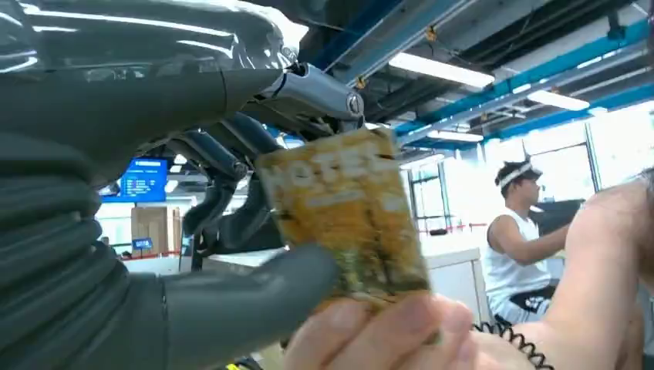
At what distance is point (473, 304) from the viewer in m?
0.424
